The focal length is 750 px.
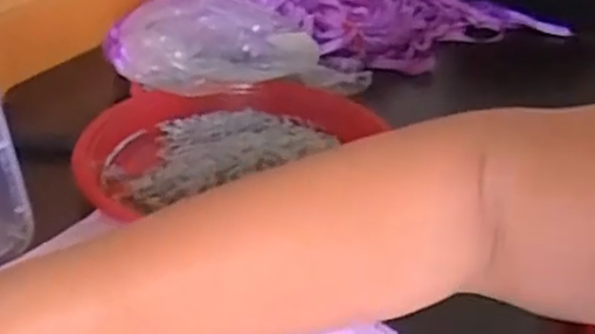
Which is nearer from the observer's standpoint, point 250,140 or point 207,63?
point 250,140

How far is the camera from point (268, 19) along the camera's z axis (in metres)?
0.702

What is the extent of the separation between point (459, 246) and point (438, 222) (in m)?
0.015

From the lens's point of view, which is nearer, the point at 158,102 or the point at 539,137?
the point at 539,137

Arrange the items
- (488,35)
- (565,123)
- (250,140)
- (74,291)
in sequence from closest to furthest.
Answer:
(74,291)
(565,123)
(250,140)
(488,35)

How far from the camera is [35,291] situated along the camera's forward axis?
28.0cm

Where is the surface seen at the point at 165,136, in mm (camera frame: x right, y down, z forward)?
(-110, -26, 617)

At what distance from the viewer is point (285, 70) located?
0.661 meters

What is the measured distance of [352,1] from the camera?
2.607 ft

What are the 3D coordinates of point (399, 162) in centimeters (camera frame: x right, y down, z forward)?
(4.5, -0.2, 33.9)

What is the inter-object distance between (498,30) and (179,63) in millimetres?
418

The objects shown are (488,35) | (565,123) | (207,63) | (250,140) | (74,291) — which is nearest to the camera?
(74,291)

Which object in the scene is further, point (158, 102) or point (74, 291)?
point (158, 102)

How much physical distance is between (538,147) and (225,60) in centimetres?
37.5

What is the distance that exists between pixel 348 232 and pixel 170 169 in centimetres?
25.7

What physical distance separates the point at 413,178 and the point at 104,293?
141 millimetres

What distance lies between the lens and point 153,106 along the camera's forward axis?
0.632 m

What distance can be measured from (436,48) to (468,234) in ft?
1.697

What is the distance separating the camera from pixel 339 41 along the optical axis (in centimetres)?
76.1

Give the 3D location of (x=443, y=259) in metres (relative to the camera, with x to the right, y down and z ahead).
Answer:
(0.063, 0.040, 0.329)

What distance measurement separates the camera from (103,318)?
288mm

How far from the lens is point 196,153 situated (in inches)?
22.29

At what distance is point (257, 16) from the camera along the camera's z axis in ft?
2.303
